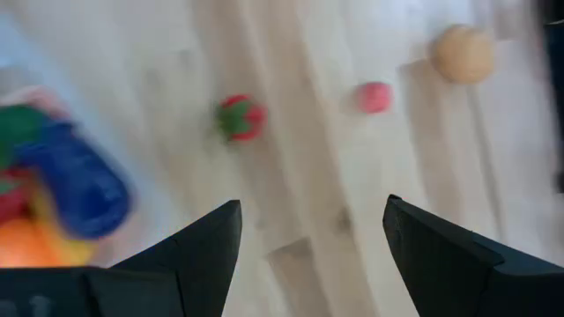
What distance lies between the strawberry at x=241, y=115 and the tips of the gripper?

97 mm.

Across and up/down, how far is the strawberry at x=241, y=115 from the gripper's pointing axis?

38 mm left / 20 mm up.

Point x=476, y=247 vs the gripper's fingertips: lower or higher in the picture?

Lower.

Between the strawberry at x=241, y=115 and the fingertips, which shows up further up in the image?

The strawberry at x=241, y=115.

